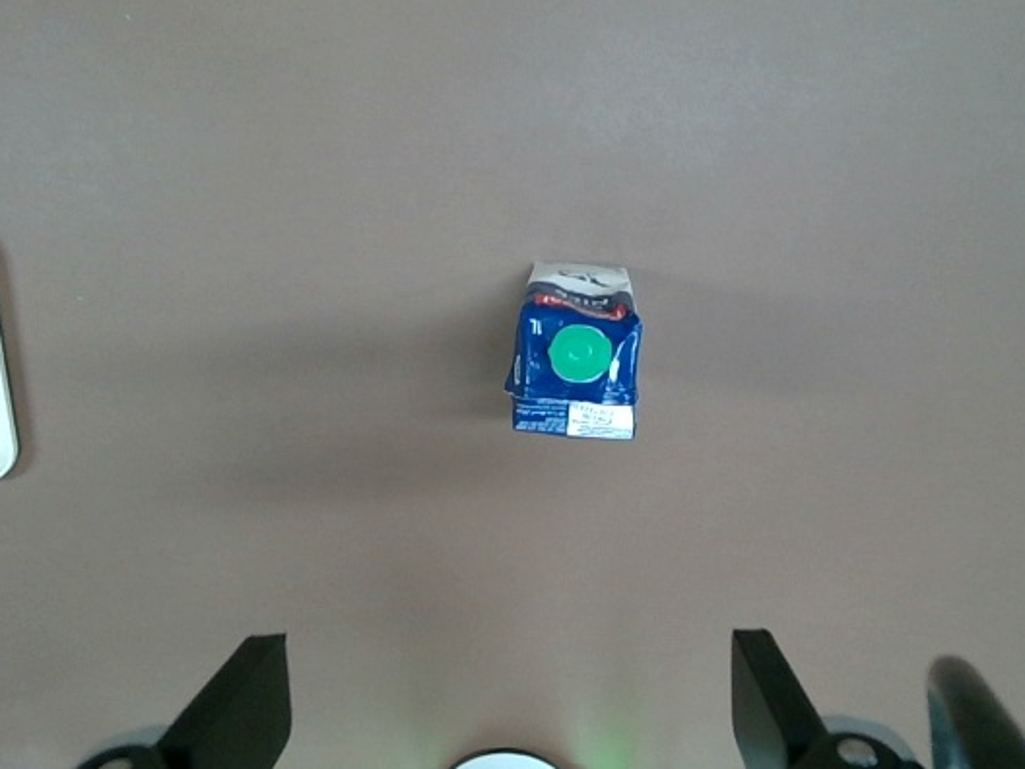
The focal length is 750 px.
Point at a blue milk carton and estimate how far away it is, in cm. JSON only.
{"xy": [569, 385], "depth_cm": 42.3}
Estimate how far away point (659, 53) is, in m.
0.575
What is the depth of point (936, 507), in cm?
66.2
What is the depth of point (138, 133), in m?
0.584
